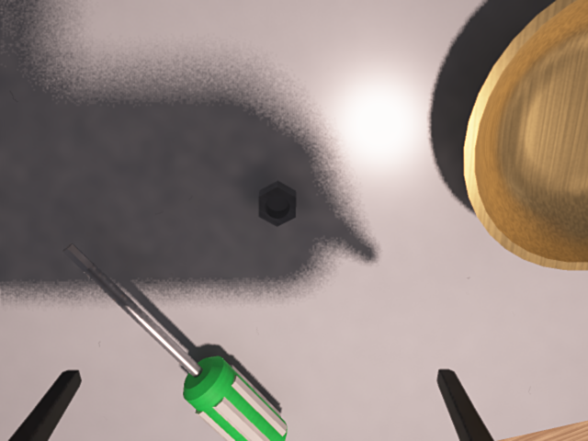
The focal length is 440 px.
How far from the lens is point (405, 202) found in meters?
0.157

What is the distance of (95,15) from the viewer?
0.428ft

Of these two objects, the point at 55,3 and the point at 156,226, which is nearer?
the point at 55,3

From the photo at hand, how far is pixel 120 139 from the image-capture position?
146 millimetres

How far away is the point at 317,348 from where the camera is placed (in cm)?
18.3

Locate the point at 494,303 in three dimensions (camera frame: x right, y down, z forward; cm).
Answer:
(8.1, 3.3, 17.5)

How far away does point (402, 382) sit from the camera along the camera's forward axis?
192 mm

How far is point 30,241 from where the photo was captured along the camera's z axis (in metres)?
0.161

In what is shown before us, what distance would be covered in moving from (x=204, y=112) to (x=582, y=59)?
119mm

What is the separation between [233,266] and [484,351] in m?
0.112

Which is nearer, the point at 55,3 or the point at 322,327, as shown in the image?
the point at 55,3

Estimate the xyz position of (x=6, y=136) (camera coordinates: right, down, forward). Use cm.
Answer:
(-9.6, -2.8, 14.5)

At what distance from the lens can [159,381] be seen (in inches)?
7.46

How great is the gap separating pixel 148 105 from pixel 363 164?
74mm

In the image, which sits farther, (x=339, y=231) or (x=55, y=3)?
(x=339, y=231)

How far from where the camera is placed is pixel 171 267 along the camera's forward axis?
0.546 ft

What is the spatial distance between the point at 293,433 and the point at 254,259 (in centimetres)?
9.4
